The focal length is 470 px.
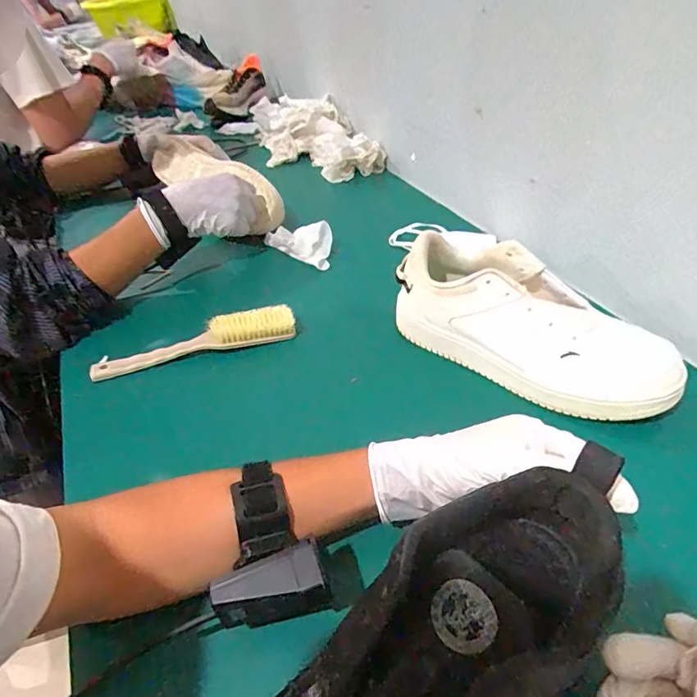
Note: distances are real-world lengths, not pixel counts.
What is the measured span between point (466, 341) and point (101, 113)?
39.50 inches

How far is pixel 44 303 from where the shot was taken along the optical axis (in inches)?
20.86

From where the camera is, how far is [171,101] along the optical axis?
4.059 feet

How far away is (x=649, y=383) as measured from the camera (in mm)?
404

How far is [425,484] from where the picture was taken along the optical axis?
33.1 centimetres

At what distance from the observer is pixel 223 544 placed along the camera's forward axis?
32.8cm

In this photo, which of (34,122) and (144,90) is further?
(144,90)

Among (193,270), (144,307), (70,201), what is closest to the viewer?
(144,307)

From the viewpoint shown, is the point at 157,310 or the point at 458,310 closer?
the point at 458,310

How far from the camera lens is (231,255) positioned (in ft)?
2.241

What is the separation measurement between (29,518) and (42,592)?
43 millimetres

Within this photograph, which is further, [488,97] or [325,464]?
[488,97]

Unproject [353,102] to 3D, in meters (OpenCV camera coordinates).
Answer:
(0.012, -0.530, 1.005)

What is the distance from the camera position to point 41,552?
0.857ft

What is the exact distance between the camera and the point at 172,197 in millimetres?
588

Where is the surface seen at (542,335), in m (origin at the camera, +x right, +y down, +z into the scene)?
(0.178, -0.012, 0.427)

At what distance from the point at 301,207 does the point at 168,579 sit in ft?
2.372

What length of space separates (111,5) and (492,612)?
2.185 metres

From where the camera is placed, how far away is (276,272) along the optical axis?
0.669 meters

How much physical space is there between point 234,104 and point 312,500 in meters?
1.064

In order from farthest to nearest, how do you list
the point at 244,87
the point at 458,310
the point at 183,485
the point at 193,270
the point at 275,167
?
the point at 244,87 > the point at 275,167 > the point at 193,270 > the point at 458,310 > the point at 183,485

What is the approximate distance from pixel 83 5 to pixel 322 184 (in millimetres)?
1603

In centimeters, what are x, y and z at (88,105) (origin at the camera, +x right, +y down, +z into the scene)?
(-57.8, -54.2, 103.8)
